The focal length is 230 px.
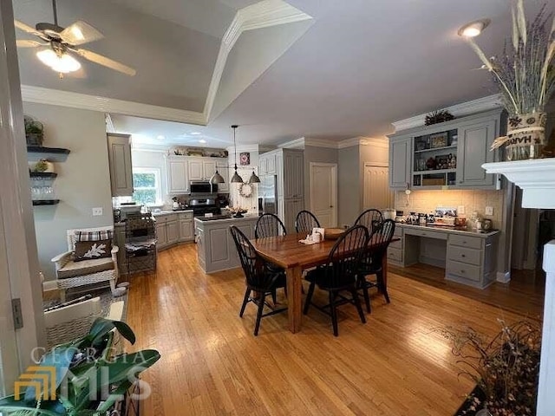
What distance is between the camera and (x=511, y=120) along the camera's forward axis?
936mm

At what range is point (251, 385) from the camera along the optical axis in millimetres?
1743

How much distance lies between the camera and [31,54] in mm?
2848

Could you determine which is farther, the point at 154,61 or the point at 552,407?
the point at 154,61

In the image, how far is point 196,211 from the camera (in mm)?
6477

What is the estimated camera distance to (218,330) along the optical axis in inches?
95.2

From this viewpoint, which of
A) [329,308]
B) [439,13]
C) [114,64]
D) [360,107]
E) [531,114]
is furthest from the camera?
[360,107]

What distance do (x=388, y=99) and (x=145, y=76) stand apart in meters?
3.45

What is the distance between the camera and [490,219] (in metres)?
3.50

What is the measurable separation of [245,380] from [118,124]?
15.5ft

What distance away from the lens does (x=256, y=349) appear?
212 cm

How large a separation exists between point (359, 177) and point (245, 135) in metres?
2.81

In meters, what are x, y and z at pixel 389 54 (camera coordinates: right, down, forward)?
(1.04, -1.42, 2.17)

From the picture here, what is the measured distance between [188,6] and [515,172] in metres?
3.05

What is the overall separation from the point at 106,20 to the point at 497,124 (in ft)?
16.1

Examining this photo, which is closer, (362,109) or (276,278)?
(276,278)

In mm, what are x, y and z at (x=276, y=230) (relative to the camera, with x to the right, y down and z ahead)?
(-25, 449, 4590)

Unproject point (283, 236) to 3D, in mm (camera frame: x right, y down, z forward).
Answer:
(79, 396, 3303)

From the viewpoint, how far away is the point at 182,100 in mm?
3945

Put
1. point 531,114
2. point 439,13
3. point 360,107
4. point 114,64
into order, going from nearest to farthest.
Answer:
point 531,114, point 439,13, point 114,64, point 360,107

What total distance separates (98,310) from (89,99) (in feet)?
11.4

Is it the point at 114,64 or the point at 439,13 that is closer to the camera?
the point at 439,13

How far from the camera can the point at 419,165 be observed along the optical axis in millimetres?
4062
